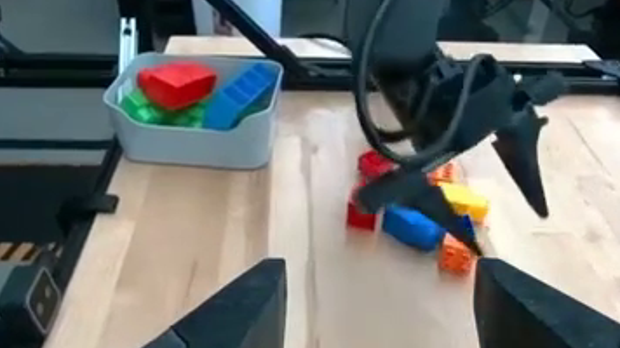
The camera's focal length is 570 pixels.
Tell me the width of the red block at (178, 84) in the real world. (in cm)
8.8 centimeters
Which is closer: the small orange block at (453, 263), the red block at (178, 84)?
the small orange block
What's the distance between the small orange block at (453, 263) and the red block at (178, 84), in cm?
36.9 centimeters
